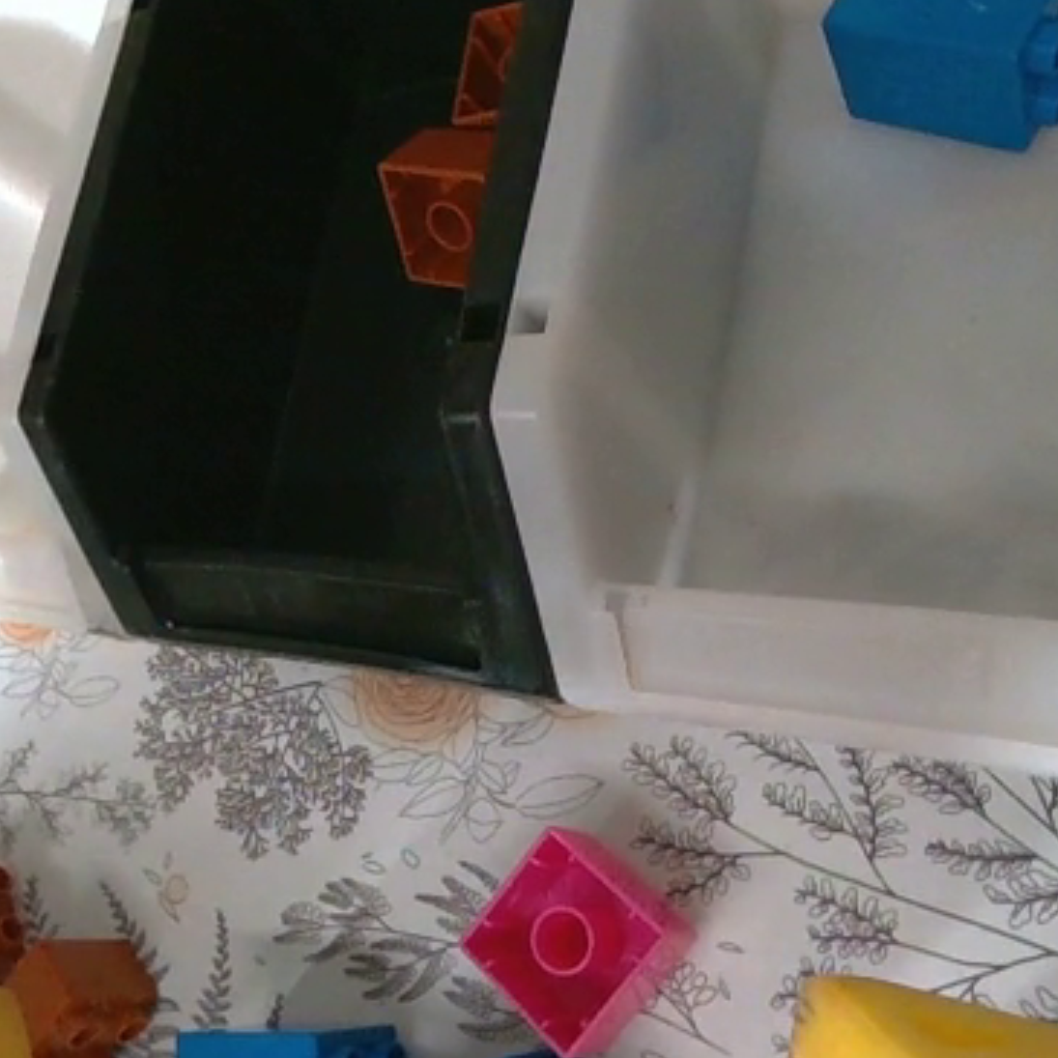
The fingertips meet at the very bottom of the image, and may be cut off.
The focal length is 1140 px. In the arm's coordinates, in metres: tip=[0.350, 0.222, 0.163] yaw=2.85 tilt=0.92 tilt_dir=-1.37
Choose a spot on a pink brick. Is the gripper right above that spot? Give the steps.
Pink brick: pixel (578, 937)
Spot straight below the gripper: (822, 1016)
Error right in the image ≈ -0.038 m
Error up in the image ≈ 0.016 m
Image right, in the arm's axes = (cos(yaw), sin(yaw)) = (cos(2.85), sin(2.85)) = (-0.958, 0.287)
Image up, in the arm's axes = (-sin(yaw), cos(yaw)) = (-0.287, -0.958)
Move = error right × image right + error up × image up = -0.038 × (-0.958, 0.287) + 0.016 × (-0.287, -0.958) = (0.032, -0.026) m
New position = tip + move = (0.350, 0.222) + (0.032, -0.026) = (0.382, 0.196) m
Distance to move = √(0.032² + (-0.026)²) = 0.041 m
Lined up (within 0.02 m)? 0.041 ≥ 0.02, so no
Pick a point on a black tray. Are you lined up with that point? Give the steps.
Black tray: pixel (273, 294)
Spot straight below the gripper: (822, 1016)
Error right in the image ≈ -0.111 m
Error up in the image ≈ 0.185 m
Image right, in the arm's axes = (cos(yaw), sin(yaw)) = (cos(2.85), sin(2.85)) = (-0.958, 0.287)
Image up, in the arm's axes = (-sin(yaw), cos(yaw)) = (-0.287, -0.958)
Move = error right × image right + error up × image up = -0.111 × (-0.958, 0.287) + 0.185 × (-0.287, -0.958) = (0.053, -0.209) m
New position = tip + move = (0.350, 0.222) + (0.053, -0.209) = (0.403, 0.013) m
Distance to move = √(0.053² + (-0.209)²) = 0.216 m
Lined up (within 0.02 m)? 0.216 ≥ 0.02, so no
